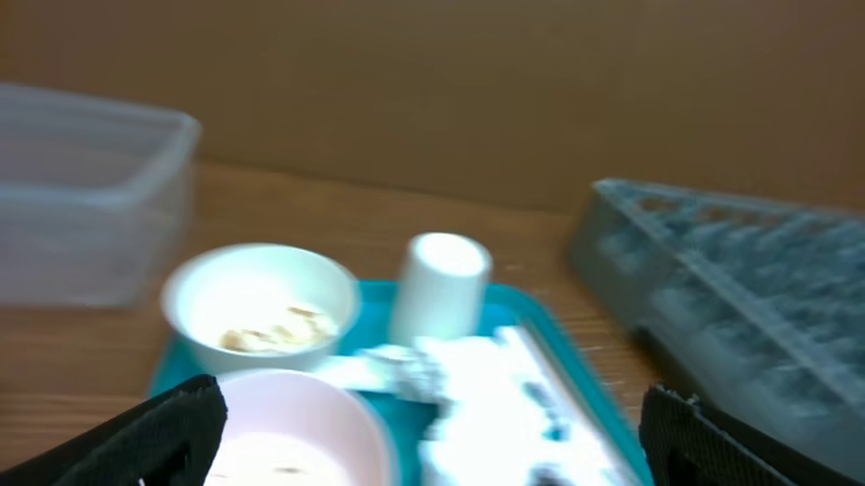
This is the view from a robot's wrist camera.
**Question:** Fingertips to the small white bowl near (238, 284), what's the distance?
**Answer:** 27.8 cm.

**Question:** L/R offset to the teal tray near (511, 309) from the tips?
**Answer:** Right: 7.4 cm.

**Question:** What forward advance puts the fingertips level with the teal tray?
**Answer:** 27.7 cm.

